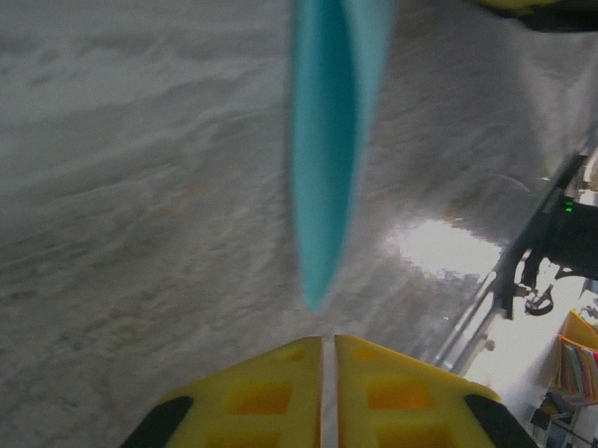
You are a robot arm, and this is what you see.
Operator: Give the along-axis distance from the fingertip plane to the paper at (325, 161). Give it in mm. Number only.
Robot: 45
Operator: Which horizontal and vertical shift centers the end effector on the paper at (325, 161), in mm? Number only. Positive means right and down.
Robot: -1, -34
